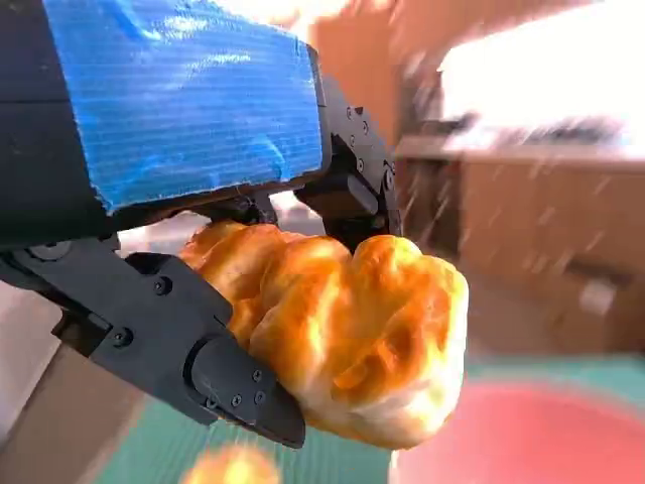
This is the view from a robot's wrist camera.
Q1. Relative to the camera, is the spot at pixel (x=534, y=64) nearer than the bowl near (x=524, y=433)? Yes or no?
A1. no

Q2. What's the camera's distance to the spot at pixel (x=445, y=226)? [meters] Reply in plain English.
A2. Relative to the camera, the spot at pixel (x=445, y=226) sits at a depth of 2.761 meters.

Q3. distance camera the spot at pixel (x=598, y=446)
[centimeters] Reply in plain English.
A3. The spot at pixel (x=598, y=446) appears at a camera distance of 27.5 centimeters.

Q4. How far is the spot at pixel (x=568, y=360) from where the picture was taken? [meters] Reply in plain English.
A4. The depth of the spot at pixel (x=568, y=360) is 0.466 meters.

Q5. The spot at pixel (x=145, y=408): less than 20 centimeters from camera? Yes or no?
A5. no

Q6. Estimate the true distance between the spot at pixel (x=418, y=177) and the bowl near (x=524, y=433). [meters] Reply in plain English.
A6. Between the spot at pixel (x=418, y=177) and the bowl near (x=524, y=433), the distance is 2.834 meters.

